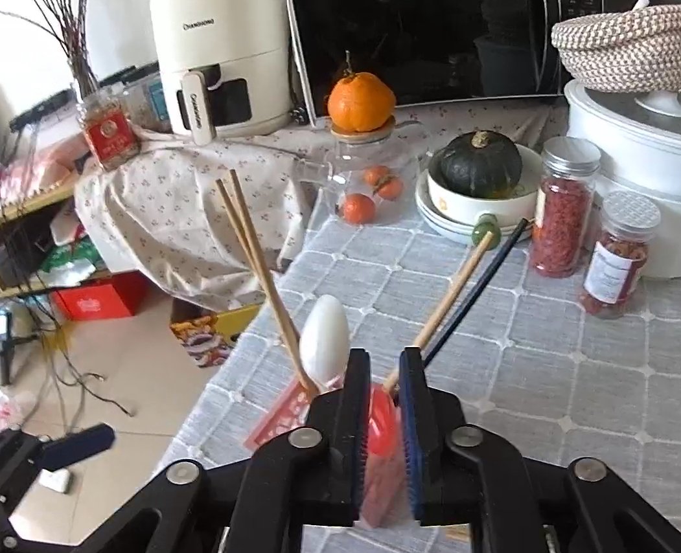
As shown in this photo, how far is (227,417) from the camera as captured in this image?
0.349 meters

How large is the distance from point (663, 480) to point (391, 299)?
321 millimetres

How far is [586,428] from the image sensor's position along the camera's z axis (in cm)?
26.4

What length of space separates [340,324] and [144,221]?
1.866ft

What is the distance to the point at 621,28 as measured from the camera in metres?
0.242

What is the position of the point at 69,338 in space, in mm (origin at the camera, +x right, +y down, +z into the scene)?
(-791, 185, 956)

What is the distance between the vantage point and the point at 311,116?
55.7cm

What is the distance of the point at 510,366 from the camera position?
1.076 feet

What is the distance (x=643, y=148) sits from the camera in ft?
0.869

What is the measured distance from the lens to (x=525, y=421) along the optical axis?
286 millimetres

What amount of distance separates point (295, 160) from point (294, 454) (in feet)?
1.825

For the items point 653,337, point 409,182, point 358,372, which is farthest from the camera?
point 409,182

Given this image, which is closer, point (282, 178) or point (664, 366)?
point (664, 366)

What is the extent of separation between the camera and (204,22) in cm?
48.7

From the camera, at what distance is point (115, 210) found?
2.100 ft

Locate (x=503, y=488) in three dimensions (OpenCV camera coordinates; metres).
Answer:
(0.028, 0.039, 0.061)

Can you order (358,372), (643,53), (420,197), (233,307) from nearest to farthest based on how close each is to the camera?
(358,372), (643,53), (420,197), (233,307)

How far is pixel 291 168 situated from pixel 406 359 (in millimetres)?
517

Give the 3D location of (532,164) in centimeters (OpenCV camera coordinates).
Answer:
(23.4, -13.7, 43.6)

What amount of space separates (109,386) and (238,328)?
1.301 ft

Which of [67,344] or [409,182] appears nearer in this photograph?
[409,182]

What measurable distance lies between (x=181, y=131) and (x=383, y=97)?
1.253ft

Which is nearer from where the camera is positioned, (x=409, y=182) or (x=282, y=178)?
(x=409, y=182)
